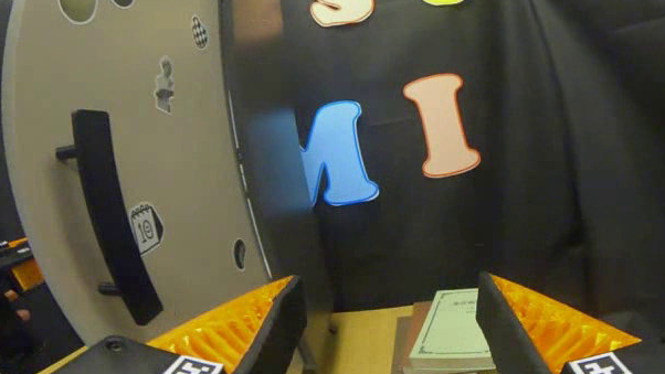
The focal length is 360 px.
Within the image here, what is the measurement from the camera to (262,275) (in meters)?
0.481

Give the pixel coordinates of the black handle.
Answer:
(113, 214)

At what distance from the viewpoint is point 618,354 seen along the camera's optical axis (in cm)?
6.3

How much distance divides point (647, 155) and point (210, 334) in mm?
862

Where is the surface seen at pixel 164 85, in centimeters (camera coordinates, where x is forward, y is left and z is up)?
(29.5, 16.3, 10.0)

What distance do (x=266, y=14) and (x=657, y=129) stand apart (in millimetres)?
879

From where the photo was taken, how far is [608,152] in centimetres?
63.0

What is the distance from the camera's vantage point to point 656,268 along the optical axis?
548mm

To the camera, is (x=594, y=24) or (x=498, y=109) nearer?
(x=594, y=24)

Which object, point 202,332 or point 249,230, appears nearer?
point 202,332

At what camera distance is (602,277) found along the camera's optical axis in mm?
674

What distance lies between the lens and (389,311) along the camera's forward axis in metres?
0.881

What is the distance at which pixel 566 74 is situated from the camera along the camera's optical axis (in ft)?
2.230

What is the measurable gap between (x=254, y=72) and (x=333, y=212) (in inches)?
20.41

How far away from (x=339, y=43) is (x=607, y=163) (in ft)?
2.572

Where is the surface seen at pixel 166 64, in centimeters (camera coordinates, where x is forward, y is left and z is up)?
(29.8, 16.7, 12.5)

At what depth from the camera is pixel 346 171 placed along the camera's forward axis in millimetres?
916
